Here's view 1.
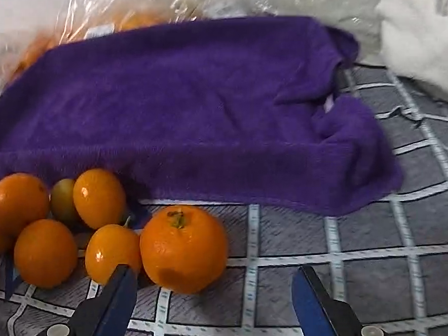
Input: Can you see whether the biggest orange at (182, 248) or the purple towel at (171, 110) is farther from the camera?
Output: The purple towel.
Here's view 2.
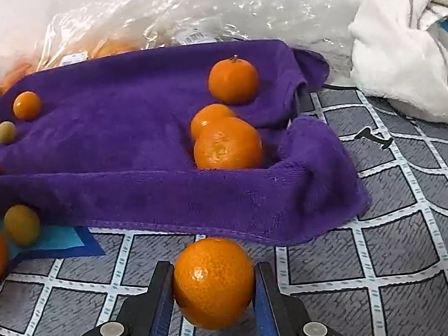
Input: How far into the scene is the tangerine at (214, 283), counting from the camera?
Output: Roughly 10.2 cm.
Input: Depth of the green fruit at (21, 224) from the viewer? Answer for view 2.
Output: Roughly 17.2 cm.
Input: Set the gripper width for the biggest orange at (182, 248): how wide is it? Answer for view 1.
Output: Roughly 4.1 cm.
